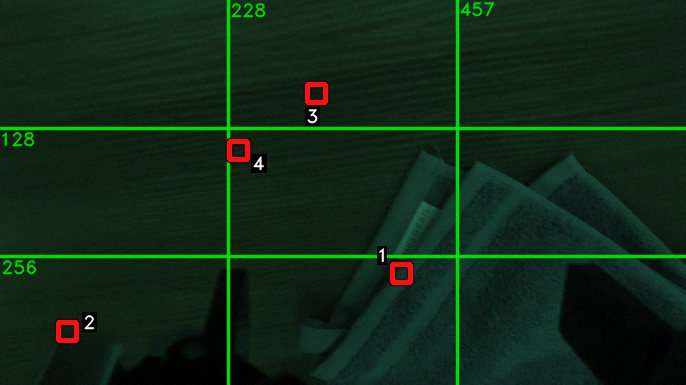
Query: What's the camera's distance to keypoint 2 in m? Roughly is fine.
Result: Approximately 0.38 m.
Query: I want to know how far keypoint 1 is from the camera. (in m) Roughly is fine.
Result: Approximately 0.37 m.
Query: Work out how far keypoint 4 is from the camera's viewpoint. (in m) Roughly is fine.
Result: Approximately 0.35 m.
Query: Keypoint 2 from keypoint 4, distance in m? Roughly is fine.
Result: Approximately 0.17 m.
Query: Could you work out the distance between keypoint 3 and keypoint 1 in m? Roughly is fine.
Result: Approximately 0.12 m.
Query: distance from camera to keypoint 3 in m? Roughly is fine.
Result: Approximately 0.35 m.
